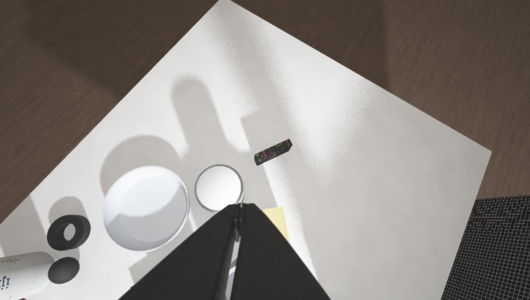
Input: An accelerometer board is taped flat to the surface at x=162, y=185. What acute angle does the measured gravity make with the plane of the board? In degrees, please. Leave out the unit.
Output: 90
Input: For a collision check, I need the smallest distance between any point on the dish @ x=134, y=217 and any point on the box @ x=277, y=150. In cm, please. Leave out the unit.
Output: 13.7
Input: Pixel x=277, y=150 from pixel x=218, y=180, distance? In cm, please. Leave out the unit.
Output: 13.5
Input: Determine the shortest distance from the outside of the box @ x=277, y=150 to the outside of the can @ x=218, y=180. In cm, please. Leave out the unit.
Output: 4.7
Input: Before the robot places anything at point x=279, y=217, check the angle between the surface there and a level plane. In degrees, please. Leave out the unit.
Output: 0
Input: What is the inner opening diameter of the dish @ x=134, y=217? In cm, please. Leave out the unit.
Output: 14.2
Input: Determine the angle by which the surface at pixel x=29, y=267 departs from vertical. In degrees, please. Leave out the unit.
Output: 0
